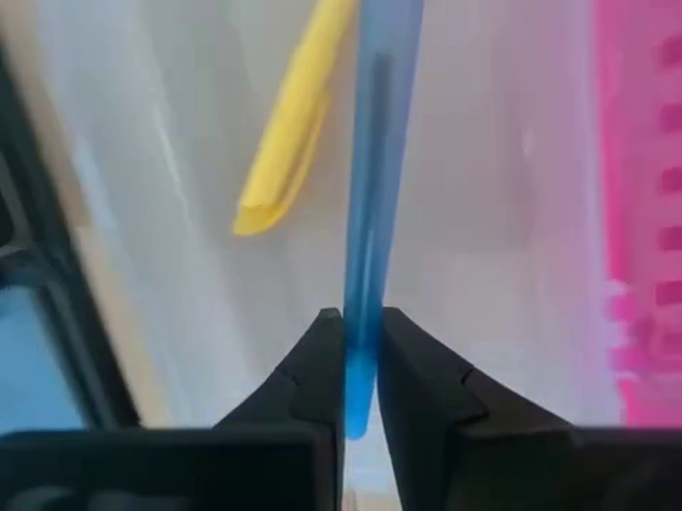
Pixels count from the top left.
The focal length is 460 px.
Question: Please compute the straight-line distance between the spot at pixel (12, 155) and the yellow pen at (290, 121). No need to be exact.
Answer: 111 mm

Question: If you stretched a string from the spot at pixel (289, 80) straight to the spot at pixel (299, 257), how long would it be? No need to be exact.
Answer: 62 mm

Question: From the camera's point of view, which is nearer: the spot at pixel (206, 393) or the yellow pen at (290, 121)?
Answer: The yellow pen at (290, 121)

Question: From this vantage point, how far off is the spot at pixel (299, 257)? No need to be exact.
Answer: 167 mm

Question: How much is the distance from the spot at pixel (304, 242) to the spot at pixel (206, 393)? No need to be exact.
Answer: 86 mm

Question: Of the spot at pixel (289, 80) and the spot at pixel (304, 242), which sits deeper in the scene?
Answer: The spot at pixel (304, 242)

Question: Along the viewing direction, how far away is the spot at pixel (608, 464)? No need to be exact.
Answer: 36 mm

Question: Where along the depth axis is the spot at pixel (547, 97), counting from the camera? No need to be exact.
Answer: 138 mm

